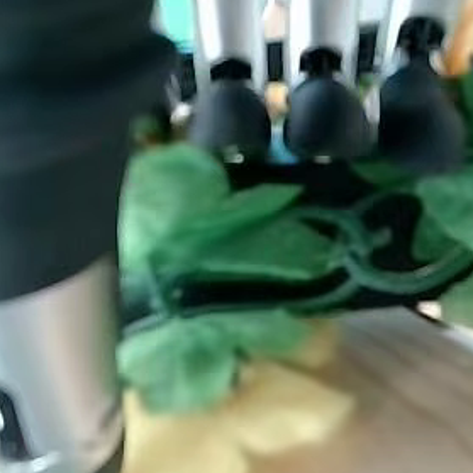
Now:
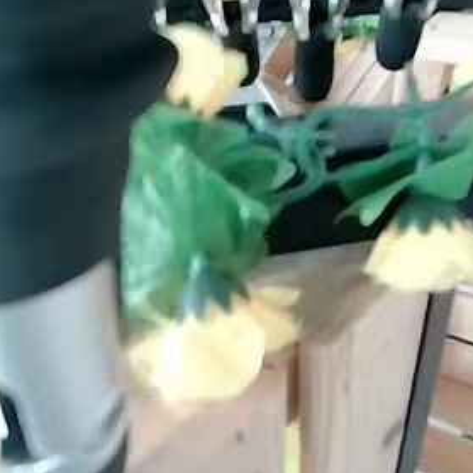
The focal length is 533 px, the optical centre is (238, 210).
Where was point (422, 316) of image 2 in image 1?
out of view
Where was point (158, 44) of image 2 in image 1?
on the gripper
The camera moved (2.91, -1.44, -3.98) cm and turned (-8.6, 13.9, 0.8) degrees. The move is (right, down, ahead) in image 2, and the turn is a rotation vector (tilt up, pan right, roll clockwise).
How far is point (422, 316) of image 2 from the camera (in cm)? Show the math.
Match in image 1: out of view, so can't triangulate
Estimated depth ≈ 16.7 cm
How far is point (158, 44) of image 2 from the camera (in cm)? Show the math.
Match in image 1: it moves with the camera, so can't triangulate
Estimated depth ≈ 5.7 cm
